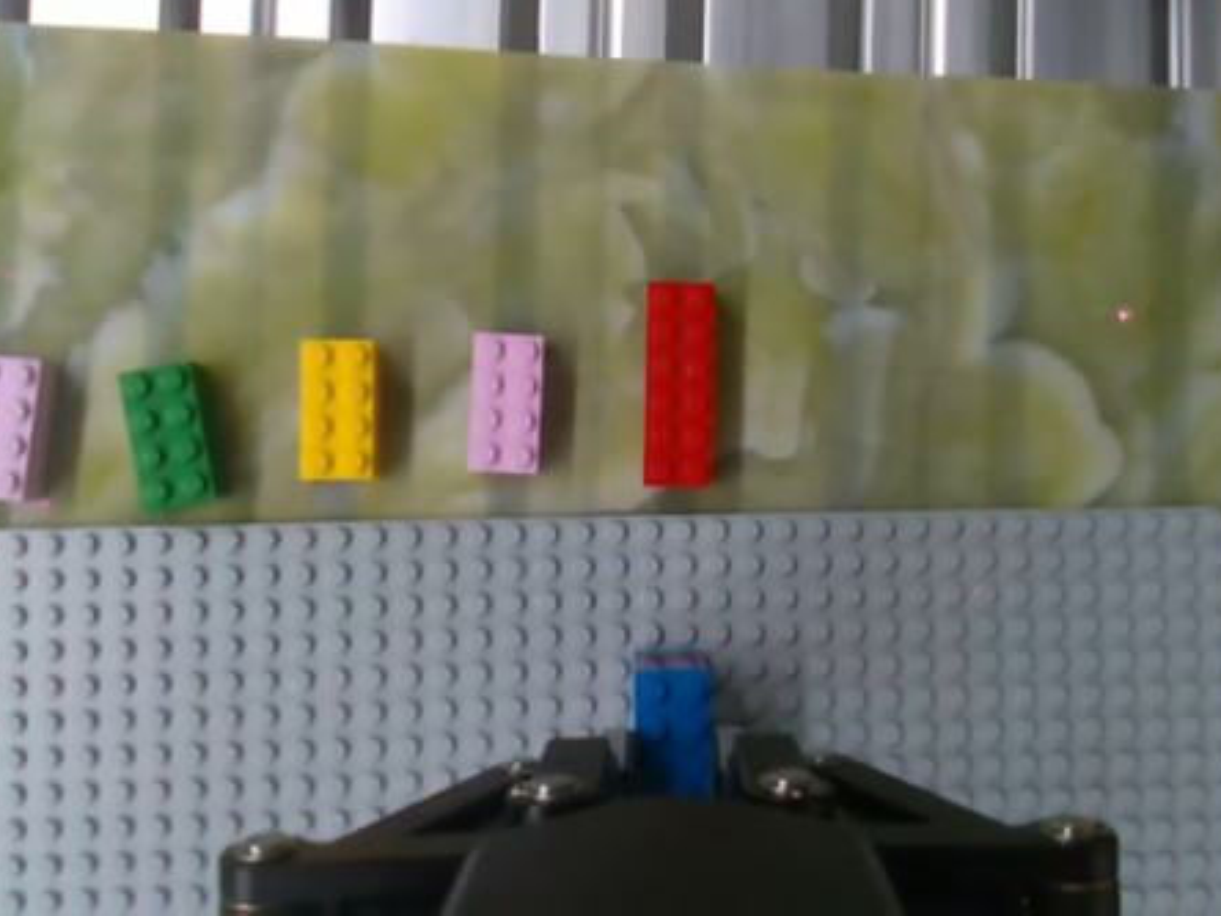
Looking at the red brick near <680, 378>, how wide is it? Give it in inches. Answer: 0.6 inches
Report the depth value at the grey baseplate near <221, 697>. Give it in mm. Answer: 280 millimeters
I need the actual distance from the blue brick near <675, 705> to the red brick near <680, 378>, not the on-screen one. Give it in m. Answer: 0.073 meters
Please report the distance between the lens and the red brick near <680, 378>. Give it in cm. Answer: 28.2 centimeters
